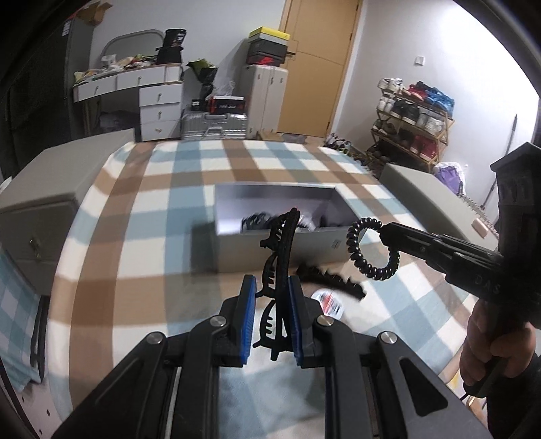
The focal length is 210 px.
### Pixel (423,159) — depth? Reply in plain English.
Roughly 1129 millimetres from the viewpoint.

### Need depth of pixel (122,173) from the camera. Reply in plain English.
I'd estimate 354 millimetres.

### am i right that pixel (221,361) is further from camera than pixel (430,310)
Yes or no?
no

### Pixel (372,190) — depth? Reply in plain English.
The depth is 482 millimetres.

